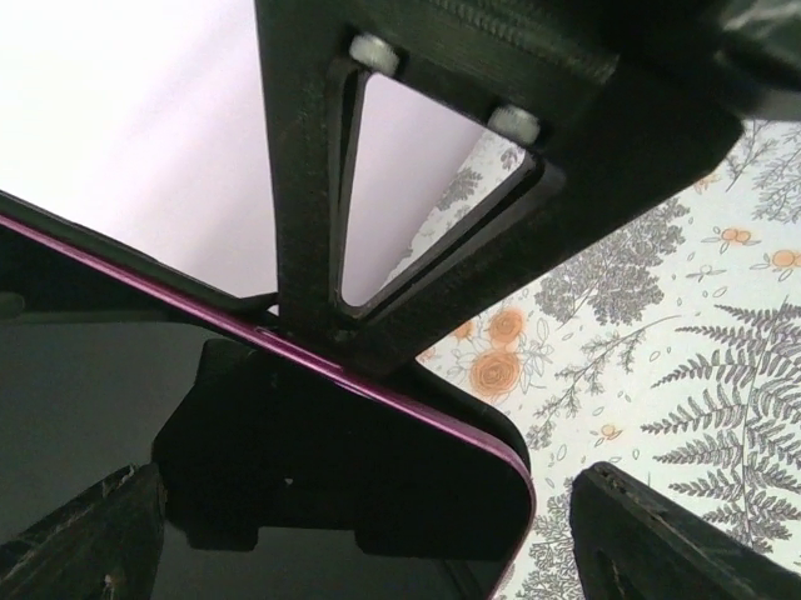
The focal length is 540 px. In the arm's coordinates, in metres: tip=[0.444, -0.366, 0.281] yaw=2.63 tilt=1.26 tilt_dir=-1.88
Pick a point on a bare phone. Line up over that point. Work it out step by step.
Bare phone: at (38, 363)
Spot straight below the gripper: (396, 515)
Error right in the picture ~ -0.043 m
Error up in the picture ~ 0.018 m
Picture right, in the arm's axes = (cos(yaw), sin(yaw)) = (cos(2.63), sin(2.63)) = (-0.872, 0.490)
Picture up, in the arm's axes = (-sin(yaw), cos(yaw)) = (-0.490, -0.872)
Move = error right * picture right + error up * picture up = -0.043 * (-0.872, 0.490) + 0.018 * (-0.490, -0.872) = (0.029, -0.037) m
Goal = tip + move = (0.444, -0.366) + (0.029, -0.037) = (0.473, -0.403) m
Distance to move = sqrt(0.029**2 + (-0.037)**2) = 0.047 m
Lined up already (within 0.02 m)? 0.047 >= 0.02, so no
